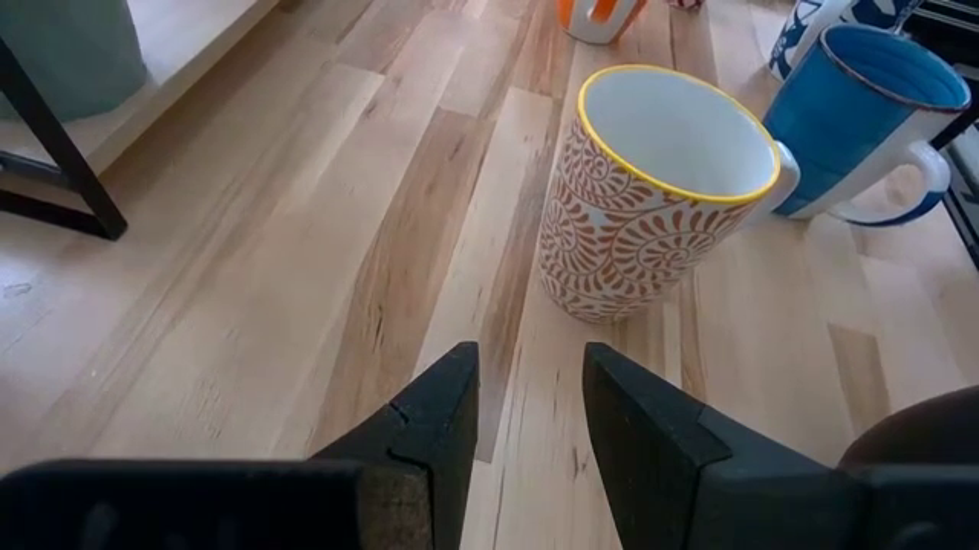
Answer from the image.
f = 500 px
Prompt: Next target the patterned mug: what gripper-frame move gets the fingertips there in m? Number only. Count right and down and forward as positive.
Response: [0.050, -0.024, 0.083]

